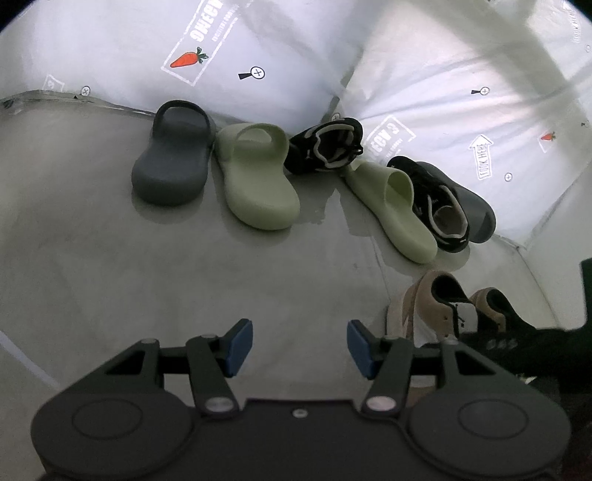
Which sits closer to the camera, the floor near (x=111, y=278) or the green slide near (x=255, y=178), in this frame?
the floor
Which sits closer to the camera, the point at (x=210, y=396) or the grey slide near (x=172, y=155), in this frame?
the point at (x=210, y=396)
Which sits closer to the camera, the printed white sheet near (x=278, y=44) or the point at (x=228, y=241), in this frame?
the point at (x=228, y=241)
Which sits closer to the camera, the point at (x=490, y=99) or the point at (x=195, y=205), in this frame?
the point at (x=195, y=205)
